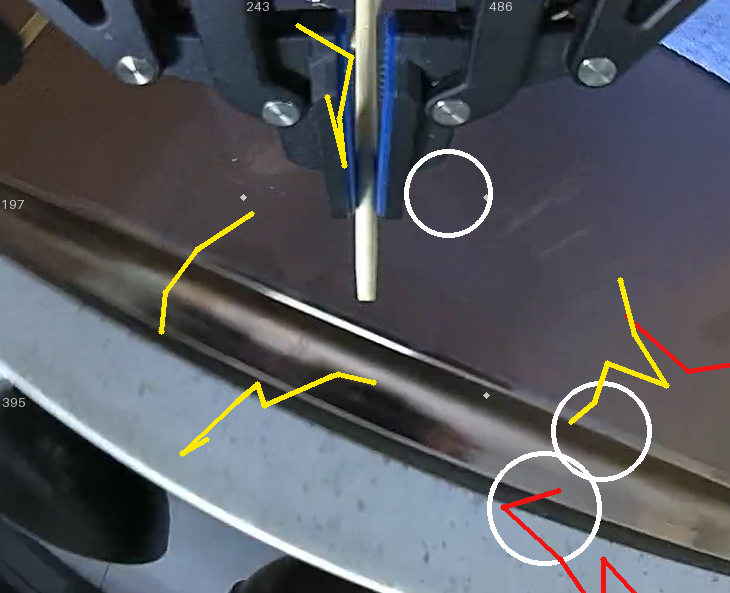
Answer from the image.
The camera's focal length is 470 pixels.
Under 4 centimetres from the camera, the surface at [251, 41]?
no
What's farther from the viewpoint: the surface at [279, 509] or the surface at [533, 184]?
the surface at [533, 184]
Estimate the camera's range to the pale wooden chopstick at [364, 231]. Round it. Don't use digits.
thirteen centimetres
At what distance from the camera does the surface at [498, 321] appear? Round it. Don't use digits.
seventeen centimetres
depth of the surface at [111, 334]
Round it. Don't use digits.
sixteen centimetres
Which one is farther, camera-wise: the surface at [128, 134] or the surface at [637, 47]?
the surface at [128, 134]
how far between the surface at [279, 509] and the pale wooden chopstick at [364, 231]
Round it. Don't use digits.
nine centimetres
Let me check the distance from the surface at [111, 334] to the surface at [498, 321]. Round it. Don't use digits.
fifteen centimetres
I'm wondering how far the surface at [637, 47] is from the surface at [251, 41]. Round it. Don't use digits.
six centimetres
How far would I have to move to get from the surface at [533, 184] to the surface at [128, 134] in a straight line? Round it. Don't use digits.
twenty centimetres
